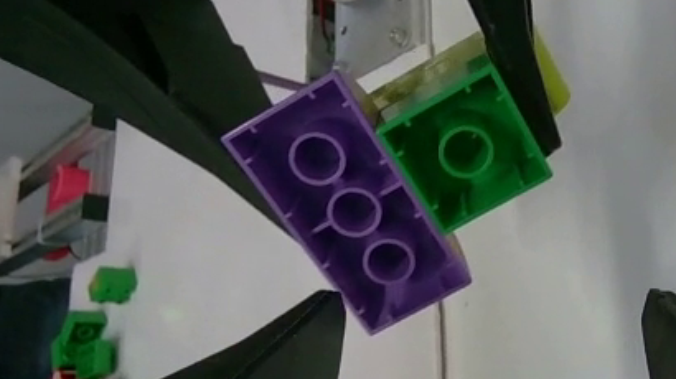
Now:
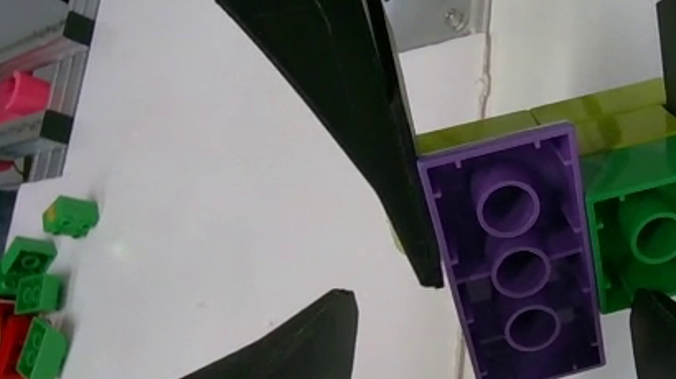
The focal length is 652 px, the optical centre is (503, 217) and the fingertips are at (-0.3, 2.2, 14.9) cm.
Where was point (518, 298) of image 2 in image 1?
[362, 236]
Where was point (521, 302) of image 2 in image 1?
[368, 240]
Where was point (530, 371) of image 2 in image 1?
[405, 302]
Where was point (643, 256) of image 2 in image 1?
[457, 172]
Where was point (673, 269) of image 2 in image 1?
[505, 183]
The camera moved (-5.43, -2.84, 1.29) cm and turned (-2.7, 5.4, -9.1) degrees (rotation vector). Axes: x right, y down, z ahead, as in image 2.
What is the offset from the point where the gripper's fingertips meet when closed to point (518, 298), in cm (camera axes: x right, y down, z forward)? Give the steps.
Match in image 1: (362, 236)
Lens distortion: small
Without the rotation = (362, 236) rotated by (2.7, -5.4, 9.1) degrees = (297, 177)
Parallax in x = 297 - 518 = -221 px
Pixels from centre = 297 - 503 = -206 px
Depth = (focal length * move right - pixels from centre * move ahead) / parallax = (652 * (-5.43) - (-206) * 1.29) / (-221) = (-3540.36 - (-265.74)) / (-221) = -3274.62 / (-221) = 14.8 cm
Right of the camera = (x - centre x) * depth / focal length = (518 - 503) * 14.8 / 652 = 0.3 cm
Down from the camera = (y - centre y) * depth / focal length = (298 - 217) * 14.8 / 652 = 1.8 cm
Offset = (right, down, depth) - fingertips = (0.3, 1.8, 14.8) - (-0.3, 2.2, 14.9) = (0.6, -0.4, -0.1) cm
If I closed now, would that point be between the fingertips? yes
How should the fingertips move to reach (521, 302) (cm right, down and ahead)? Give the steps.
Match in image 1: (368, 240)
Lens distortion: small
Without the rotation = (368, 240) rotated by (2.7, -5.4, 9.1) degrees = (303, 182)
Parallax in x = 303 - 521 = -218 px
Pixels from centre = 303 - 503 = -200 px
Depth = (focal length * move right - pixels from centre * move ahead) / parallax = (652 * (-5.43) - (-200) * 1.29) / (-218) = (-3540.36 - (-258)) / (-218) = -3282.36 / (-218) = 15.1 cm
Right of the camera = (x - centre x) * depth / focal length = (521 - 503) * 15.1 / 652 = 0.4 cm
Down from the camera = (y - centre y) * depth / focal length = (302 - 217) * 15.1 / 652 = 2.0 cm
Offset = (right, down, depth) - fingertips = (0.4, 2.0, 15.1) - (-0.3, 2.2, 14.9) = (0.7, -0.2, 0.2) cm
If I closed now, would that point be between the fingertips? yes
